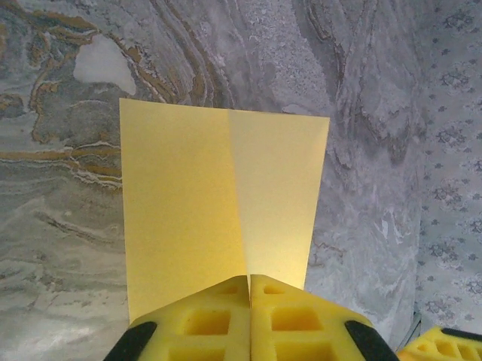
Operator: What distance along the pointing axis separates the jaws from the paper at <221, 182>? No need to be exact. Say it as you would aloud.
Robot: Thirty-four millimetres.
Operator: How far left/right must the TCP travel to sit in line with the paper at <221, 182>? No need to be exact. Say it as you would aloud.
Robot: Left eleven millimetres.
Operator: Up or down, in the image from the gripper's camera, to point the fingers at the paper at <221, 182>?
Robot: Up.
